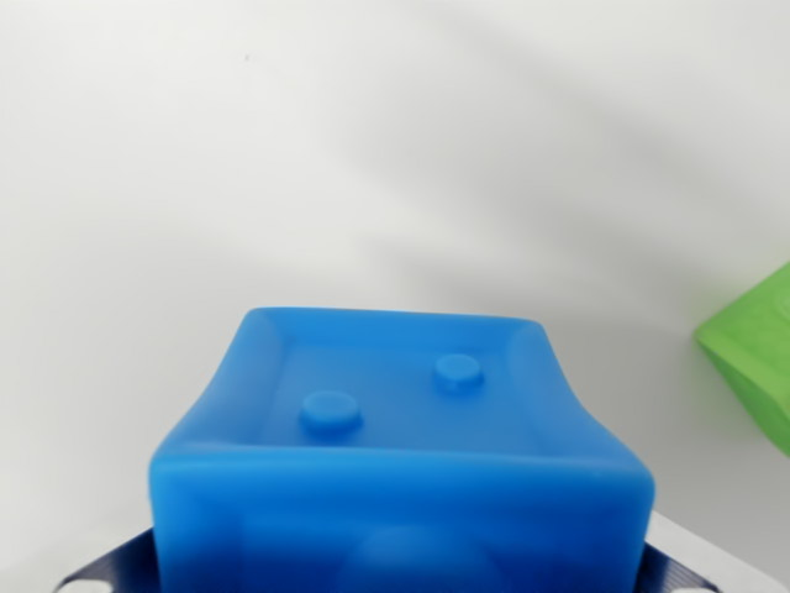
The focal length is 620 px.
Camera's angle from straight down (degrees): 16°
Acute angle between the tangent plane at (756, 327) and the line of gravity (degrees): 1°
